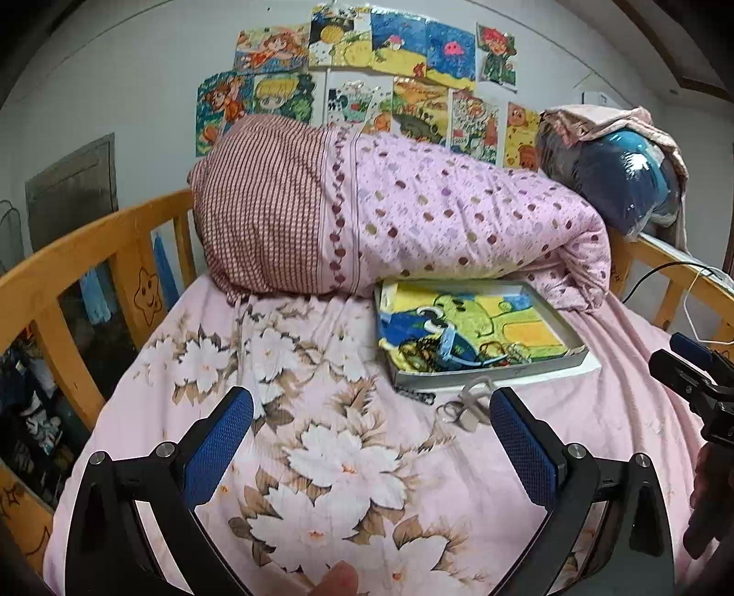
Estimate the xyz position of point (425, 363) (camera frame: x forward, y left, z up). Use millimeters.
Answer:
(375, -78, -75)

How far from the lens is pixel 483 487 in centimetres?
22.2

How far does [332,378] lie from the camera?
0.359 meters

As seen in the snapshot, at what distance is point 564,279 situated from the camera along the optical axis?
1.818 feet

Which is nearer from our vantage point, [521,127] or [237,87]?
[237,87]

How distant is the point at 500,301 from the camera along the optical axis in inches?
21.52

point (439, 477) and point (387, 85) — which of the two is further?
point (387, 85)

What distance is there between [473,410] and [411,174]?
17.02 inches

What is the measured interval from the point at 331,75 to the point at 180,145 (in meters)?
0.673

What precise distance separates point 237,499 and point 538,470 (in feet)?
0.821

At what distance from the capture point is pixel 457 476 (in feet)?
0.777

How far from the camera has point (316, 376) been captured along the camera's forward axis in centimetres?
35.6

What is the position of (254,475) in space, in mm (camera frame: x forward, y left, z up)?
(222, 110, -161)

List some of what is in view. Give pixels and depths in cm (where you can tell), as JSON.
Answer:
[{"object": "grey shallow tray", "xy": [486, 372]}, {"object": "rolled pink dotted quilt", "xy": [413, 220], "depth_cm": 46.8}, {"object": "beige hair clip", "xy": [470, 405], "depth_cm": 29.7}, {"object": "dark braided band", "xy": [415, 394]}]

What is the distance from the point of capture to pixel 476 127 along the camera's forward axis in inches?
40.51

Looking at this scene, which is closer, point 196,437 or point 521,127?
point 196,437

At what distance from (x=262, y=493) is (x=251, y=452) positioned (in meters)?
0.048

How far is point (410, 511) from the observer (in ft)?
0.672
